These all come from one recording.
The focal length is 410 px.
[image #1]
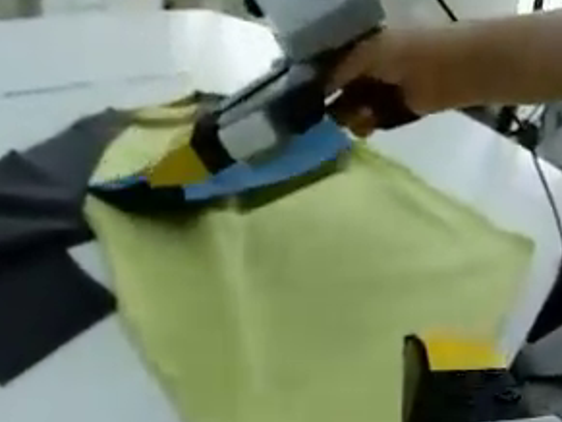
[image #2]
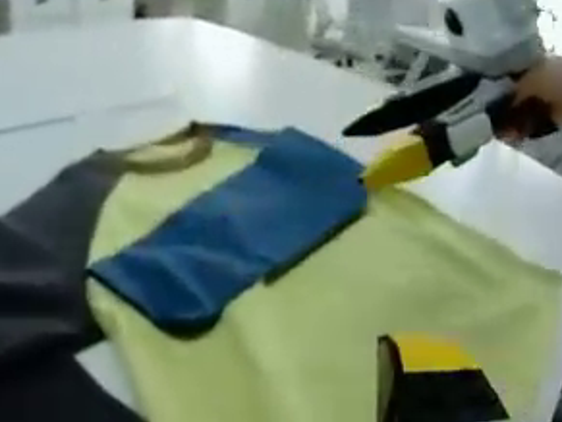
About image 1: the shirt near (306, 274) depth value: 29.1 cm
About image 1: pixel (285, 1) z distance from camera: 20.2 cm
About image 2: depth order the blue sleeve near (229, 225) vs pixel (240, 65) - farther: Pixel (240, 65)
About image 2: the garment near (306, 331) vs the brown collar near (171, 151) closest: The garment
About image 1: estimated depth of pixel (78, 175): 31.7 cm
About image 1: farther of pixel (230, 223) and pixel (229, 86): Pixel (229, 86)
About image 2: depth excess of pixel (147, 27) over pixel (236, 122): 41.3 cm
